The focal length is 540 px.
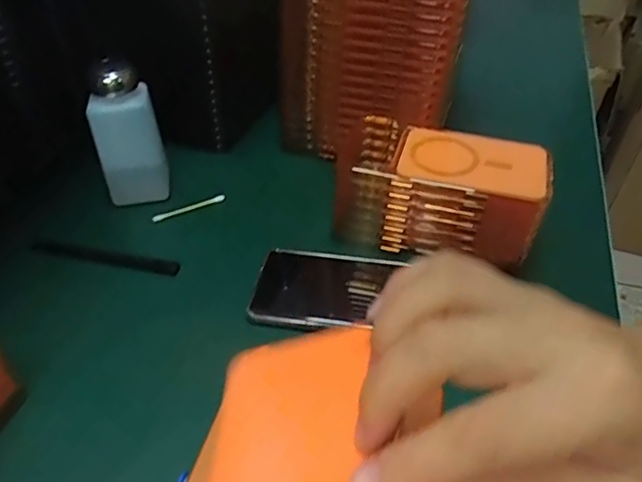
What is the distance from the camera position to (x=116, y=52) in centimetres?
53.9

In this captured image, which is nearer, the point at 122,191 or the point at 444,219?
the point at 444,219

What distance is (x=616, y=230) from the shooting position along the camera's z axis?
151.3 centimetres

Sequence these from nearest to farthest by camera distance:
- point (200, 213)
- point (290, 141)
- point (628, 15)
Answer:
point (200, 213) < point (290, 141) < point (628, 15)

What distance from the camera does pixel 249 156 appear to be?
0.584 m

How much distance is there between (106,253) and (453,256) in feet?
1.167

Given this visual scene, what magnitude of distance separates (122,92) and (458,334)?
400mm

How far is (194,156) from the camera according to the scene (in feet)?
1.884

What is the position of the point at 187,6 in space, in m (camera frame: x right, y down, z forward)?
(-0.121, -0.212, 0.486)

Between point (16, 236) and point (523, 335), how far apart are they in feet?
1.575

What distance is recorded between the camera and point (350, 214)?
1.489ft

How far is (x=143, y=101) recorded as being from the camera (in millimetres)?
471

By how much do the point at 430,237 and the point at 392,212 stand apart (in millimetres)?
38

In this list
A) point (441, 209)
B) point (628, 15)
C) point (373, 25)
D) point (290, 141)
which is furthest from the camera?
point (628, 15)

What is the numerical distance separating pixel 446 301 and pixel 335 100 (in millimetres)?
388

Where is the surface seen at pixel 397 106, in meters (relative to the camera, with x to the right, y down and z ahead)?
(0.073, -0.129, 0.514)

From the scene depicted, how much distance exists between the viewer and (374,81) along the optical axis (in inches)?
19.84

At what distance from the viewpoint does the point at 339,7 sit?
462 mm

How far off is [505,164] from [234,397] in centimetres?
28.6

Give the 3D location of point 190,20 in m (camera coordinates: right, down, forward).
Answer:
(-0.120, -0.203, 0.495)

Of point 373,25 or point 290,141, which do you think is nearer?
point 373,25

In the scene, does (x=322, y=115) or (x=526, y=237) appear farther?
(x=322, y=115)

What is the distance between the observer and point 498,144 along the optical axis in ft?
1.431
